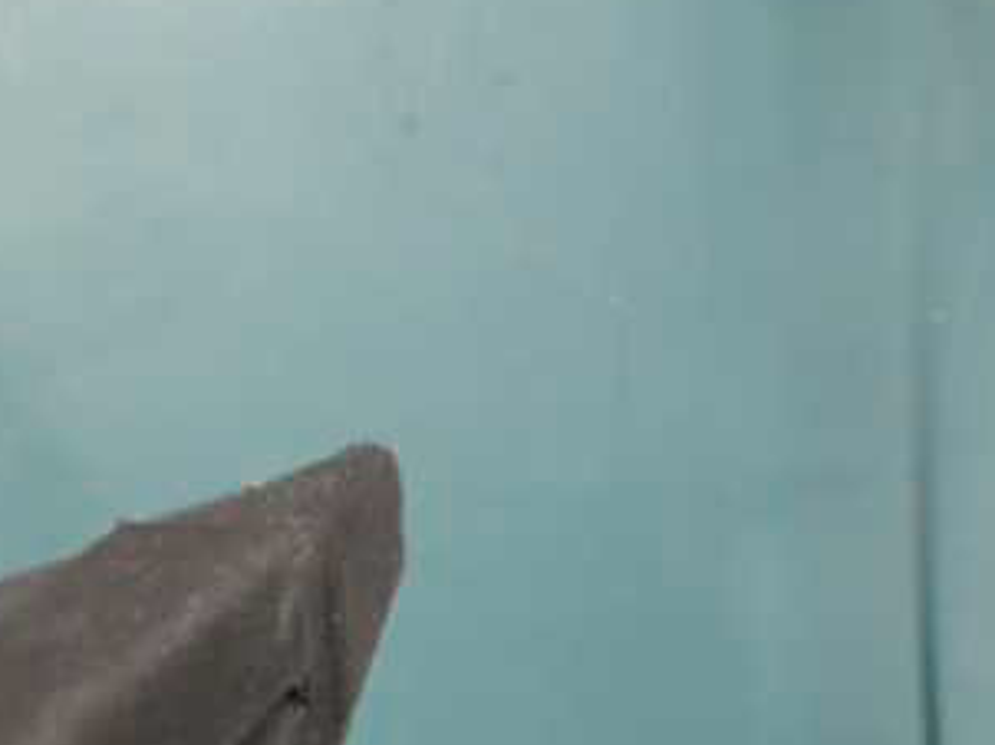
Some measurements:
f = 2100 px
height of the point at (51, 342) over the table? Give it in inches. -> about 0.0 in
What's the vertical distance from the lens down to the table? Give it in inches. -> about 10.2 in
